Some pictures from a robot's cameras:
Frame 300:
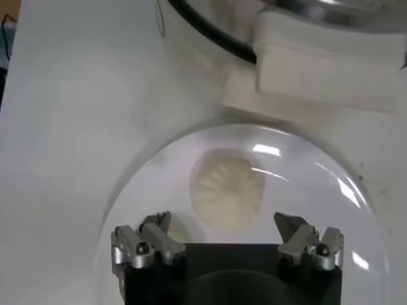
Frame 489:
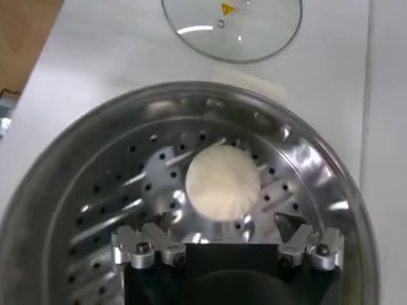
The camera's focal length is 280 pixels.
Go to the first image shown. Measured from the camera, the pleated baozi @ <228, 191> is 32 centimetres away.
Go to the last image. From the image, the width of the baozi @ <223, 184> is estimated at 7 centimetres.
